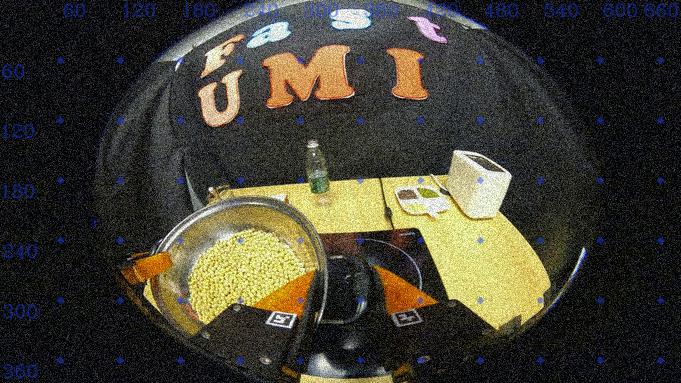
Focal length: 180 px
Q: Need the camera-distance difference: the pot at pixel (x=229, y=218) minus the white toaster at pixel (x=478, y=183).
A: -9.5 centimetres.
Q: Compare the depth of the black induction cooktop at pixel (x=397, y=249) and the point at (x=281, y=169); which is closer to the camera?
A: The black induction cooktop at pixel (x=397, y=249).
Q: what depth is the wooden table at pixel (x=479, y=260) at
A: 26.2 centimetres.
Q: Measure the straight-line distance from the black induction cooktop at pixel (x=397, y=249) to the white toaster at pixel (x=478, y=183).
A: 29.6 centimetres.
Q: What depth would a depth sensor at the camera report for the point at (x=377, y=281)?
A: 11.0 centimetres.
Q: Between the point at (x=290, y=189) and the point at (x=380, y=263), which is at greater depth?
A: The point at (x=290, y=189).
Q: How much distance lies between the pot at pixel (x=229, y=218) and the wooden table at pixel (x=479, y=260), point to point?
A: 51.8 centimetres.
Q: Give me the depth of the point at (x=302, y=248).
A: 20.2 centimetres.
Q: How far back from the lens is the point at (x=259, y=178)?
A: 80.7 centimetres.
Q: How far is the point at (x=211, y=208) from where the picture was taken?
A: 23.1 centimetres.
